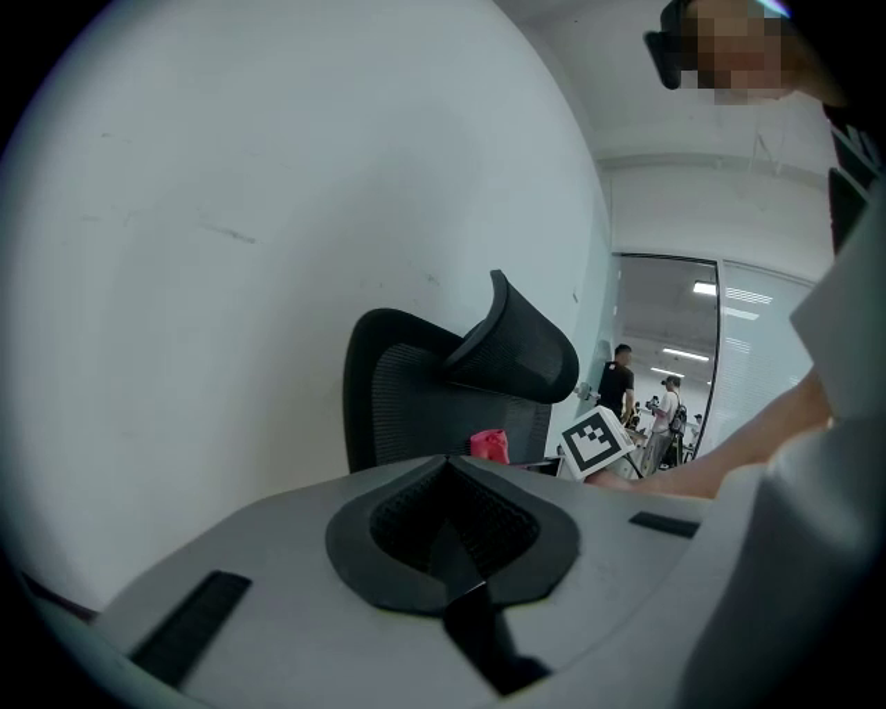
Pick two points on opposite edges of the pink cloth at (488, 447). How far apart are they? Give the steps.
Physical size ~ 5.9 cm
Opposite edges: (469, 447), (507, 447)
Size in pixels = 507 - 469 = 38 px
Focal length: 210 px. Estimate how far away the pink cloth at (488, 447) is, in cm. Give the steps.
Distance = focal length * physical size / size in pixels = 210 * 5.9 / 38 = 32.6 cm
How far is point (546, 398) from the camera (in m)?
0.42
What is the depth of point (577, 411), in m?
0.84
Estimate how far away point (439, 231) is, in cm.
34.1
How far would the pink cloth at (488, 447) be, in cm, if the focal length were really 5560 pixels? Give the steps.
Distance = focal length * physical size / size in pixels = 5560 * 5.9 / 38 = 863.3 cm
